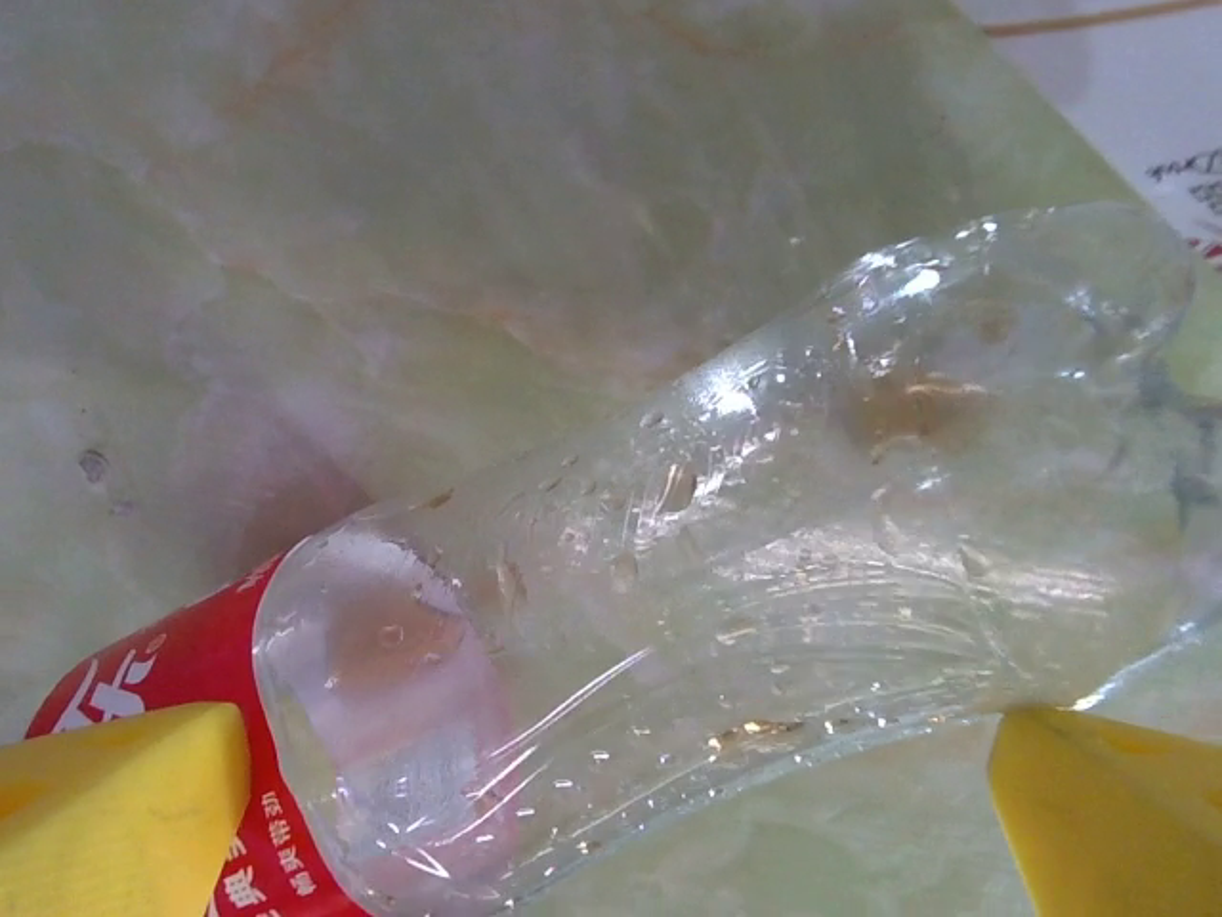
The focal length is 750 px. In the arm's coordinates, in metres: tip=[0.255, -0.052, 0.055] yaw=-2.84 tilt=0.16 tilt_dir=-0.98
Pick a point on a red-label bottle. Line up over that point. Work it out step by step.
Red-label bottle: pixel (764, 554)
Spot straight below the gripper: (629, 577)
Gap right in the image ~ 0.023 m
Gap up in the image ~ 0.002 m
Image right, in the arm's axes = (cos(yaw), sin(yaw)) = (cos(-2.84), sin(-2.84)) = (-0.955, -0.297)
Image up, in the arm's axes = (-sin(yaw), cos(yaw)) = (0.297, -0.955)
Move = gap right * image right + gap up * image up = 0.023 * (-0.955, -0.297) + 0.002 * (0.297, -0.955) = (-0.021, -0.009) m
Goal = tip + move = (0.255, -0.052) + (-0.021, -0.009) = (0.234, -0.061) m
Distance to move = sqrt((-0.021)**2 + (-0.009)**2) = 0.023 m
Lined up before moving (within 0.02 m)? 0.023 >= 0.02, so no
